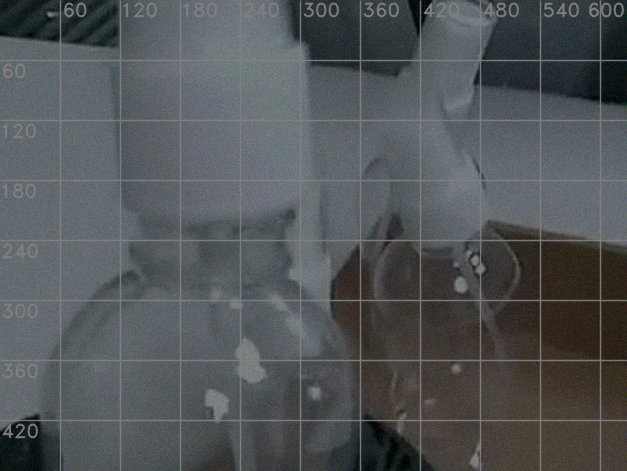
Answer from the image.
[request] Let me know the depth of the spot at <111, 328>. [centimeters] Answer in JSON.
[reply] {"estimate_cm": 11.5}
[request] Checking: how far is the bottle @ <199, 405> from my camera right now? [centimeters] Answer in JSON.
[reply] {"estimate_cm": 11.2}
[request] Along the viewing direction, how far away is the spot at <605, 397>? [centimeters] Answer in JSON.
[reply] {"estimate_cm": 31.3}
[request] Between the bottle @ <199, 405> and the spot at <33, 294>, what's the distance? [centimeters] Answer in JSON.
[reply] {"estimate_cm": 29.1}
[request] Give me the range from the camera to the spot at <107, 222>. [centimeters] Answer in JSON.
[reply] {"estimate_cm": 41.3}
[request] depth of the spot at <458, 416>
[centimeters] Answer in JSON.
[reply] {"estimate_cm": 31.0}
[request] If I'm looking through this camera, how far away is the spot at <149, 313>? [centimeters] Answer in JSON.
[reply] {"estimate_cm": 11.2}
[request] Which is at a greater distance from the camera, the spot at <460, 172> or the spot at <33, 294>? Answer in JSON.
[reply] {"estimate": "spot at <33, 294>"}
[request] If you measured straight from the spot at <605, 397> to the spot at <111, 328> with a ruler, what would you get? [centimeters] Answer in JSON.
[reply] {"estimate_cm": 24.1}
